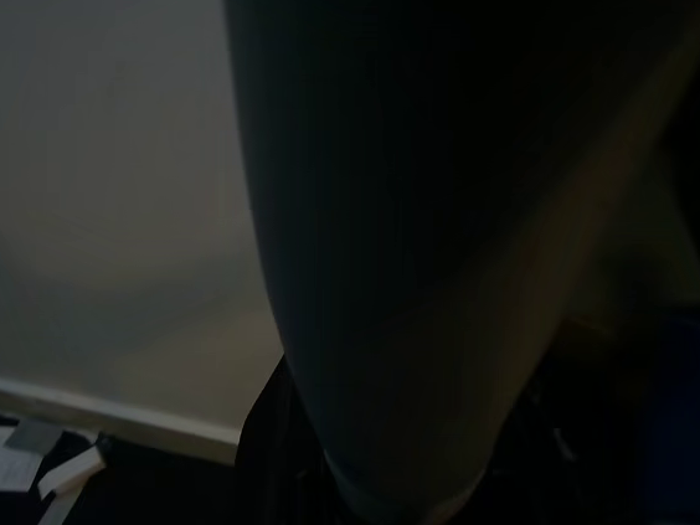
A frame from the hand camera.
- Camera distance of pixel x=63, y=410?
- 77.2 cm
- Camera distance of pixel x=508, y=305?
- 4.6 cm
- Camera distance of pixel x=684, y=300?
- 81.3 cm
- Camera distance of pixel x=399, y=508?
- 6.3 cm
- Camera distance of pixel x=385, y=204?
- 4.3 cm
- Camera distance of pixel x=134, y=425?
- 75.3 cm
